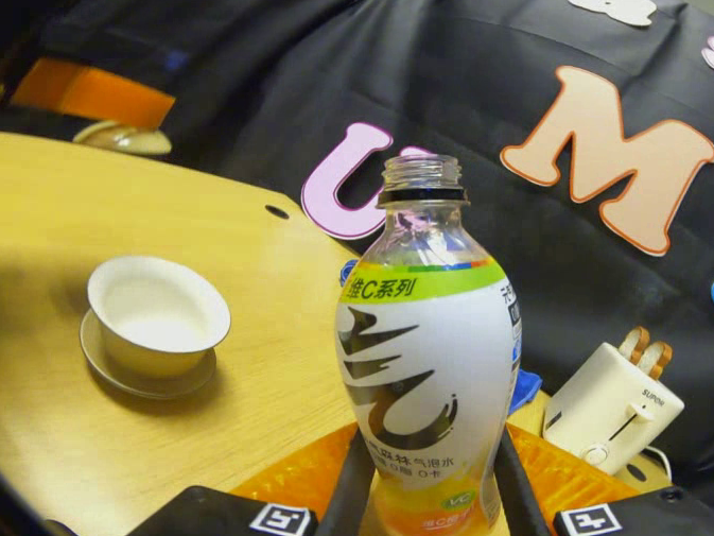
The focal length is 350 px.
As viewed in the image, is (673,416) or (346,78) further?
(346,78)

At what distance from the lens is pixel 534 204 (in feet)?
1.893

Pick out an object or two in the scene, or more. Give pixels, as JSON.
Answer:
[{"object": "white teacup", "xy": [159, 313]}, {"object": "lid", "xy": [125, 139]}, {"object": "water bottle", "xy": [427, 356]}]

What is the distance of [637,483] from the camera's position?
300mm

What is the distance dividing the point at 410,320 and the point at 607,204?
622 millimetres

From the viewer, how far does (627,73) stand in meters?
0.444

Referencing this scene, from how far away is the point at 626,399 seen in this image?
0.272 metres

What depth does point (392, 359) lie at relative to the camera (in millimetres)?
86

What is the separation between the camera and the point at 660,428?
24.2cm

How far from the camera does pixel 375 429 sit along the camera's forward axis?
0.317ft

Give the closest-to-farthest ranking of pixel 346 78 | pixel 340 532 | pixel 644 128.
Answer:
pixel 340 532, pixel 644 128, pixel 346 78

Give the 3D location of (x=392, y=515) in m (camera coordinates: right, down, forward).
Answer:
(0.007, 0.119, 0.110)

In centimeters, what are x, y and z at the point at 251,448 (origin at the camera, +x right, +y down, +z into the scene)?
(-7.9, 13.4, 19.5)

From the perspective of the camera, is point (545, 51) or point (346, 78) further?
point (346, 78)

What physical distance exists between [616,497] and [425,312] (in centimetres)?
8.7

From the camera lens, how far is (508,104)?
1.949 feet

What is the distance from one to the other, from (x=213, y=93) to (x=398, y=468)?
1072mm

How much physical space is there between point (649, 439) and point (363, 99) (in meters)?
0.971
